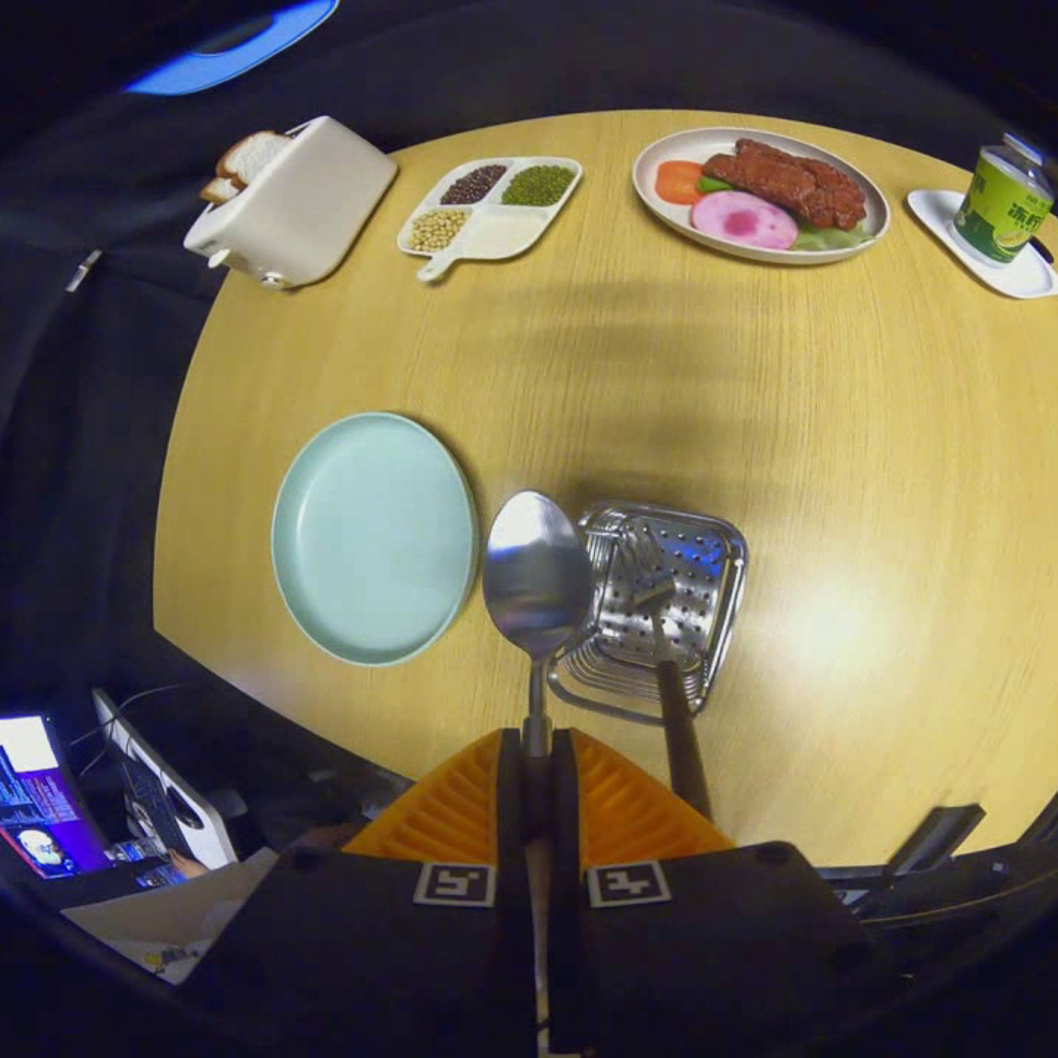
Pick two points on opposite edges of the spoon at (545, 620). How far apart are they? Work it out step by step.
Actual span ≈ 2.9 cm
Endpoints: (502, 632), (590, 608)
Span in pixels = sqrt((590 - 502)^2 + (632 - 608)^2) = 91 px
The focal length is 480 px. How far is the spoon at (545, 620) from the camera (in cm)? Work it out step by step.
Distance from the camera = focal length * actual span / span in pixels = 480 * 2.9 / 91 = 15.3 cm
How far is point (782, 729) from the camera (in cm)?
25.0
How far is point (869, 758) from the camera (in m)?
0.227
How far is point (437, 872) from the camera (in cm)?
6.3
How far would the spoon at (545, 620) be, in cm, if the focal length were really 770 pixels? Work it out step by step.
Distance from the camera = focal length * actual span / span in pixels = 770 * 2.9 / 91 = 24.5 cm
